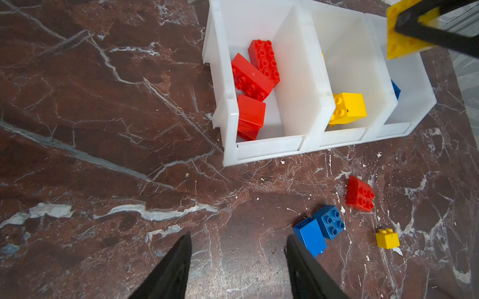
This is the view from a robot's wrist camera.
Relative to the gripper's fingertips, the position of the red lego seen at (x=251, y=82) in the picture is higher.
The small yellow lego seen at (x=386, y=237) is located 31.0 cm from the end effector's fingertips.
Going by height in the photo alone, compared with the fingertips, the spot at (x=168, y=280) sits lower.
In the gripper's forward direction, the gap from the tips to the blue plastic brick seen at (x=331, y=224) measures 10.5 cm.
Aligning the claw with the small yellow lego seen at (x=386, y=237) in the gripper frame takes 24.1 cm to the right and 15.4 cm down.
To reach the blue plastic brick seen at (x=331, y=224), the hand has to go right.
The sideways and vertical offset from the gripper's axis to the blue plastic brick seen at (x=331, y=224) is 13.4 cm to the right and 11.0 cm down.
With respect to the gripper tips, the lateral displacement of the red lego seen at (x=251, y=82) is 2.0 cm to the right.
